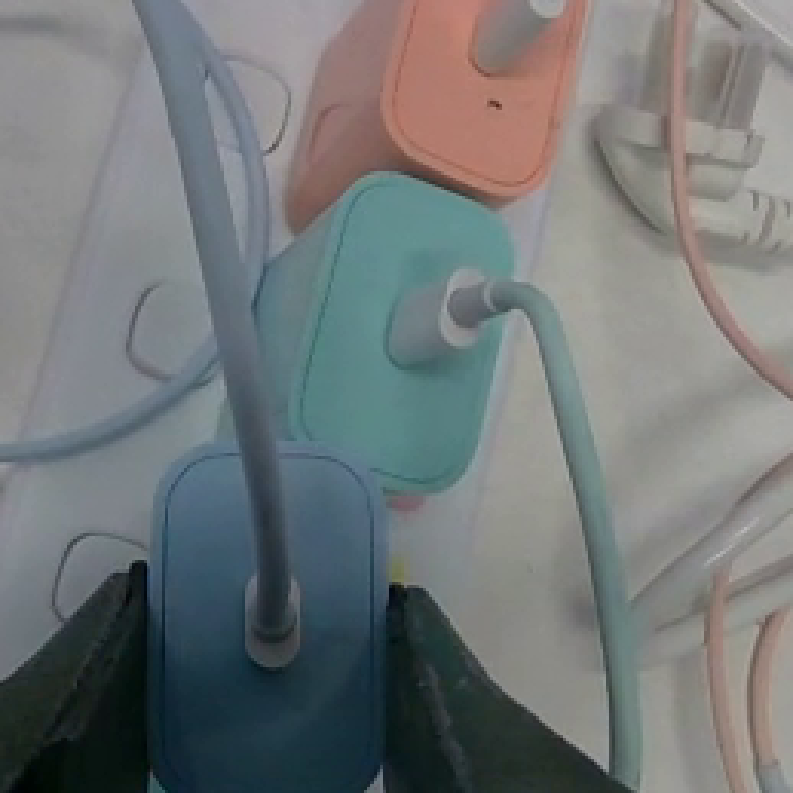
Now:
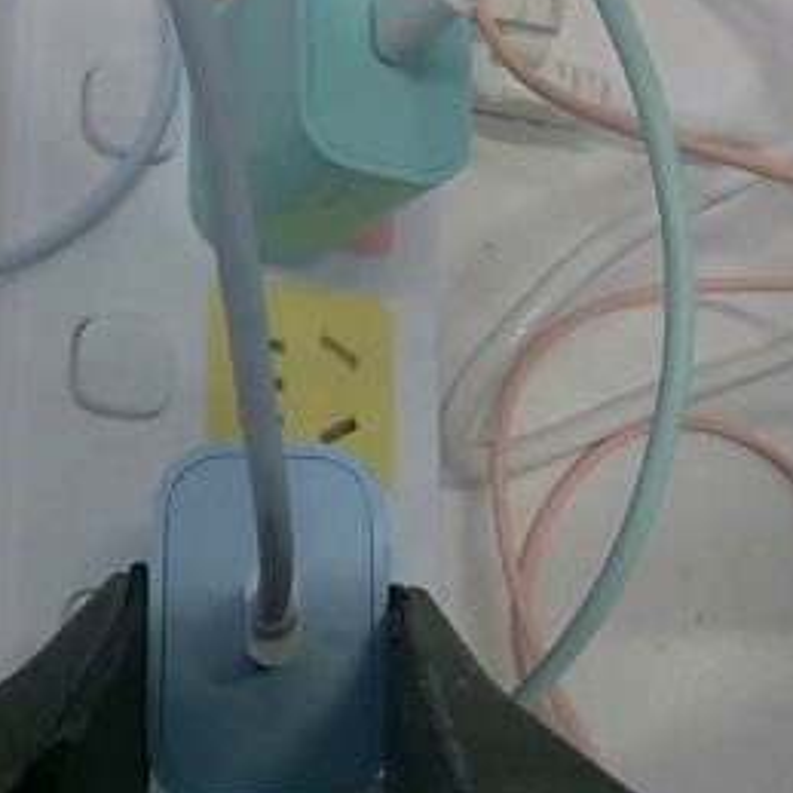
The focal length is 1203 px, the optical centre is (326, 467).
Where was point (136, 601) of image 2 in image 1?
on the gripper
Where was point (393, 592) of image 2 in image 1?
on the gripper
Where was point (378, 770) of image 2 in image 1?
on the gripper
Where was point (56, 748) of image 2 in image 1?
on the gripper
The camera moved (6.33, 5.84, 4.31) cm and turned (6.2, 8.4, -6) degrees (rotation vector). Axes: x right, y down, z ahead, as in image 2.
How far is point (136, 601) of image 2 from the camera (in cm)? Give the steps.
Same point in image 1: it moves with the camera, so can't triangulate
Depth by eye ≈ 13.6 cm
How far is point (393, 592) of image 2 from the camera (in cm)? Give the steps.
Same point in image 1: it moves with the camera, so can't triangulate
Depth by eye ≈ 14.2 cm
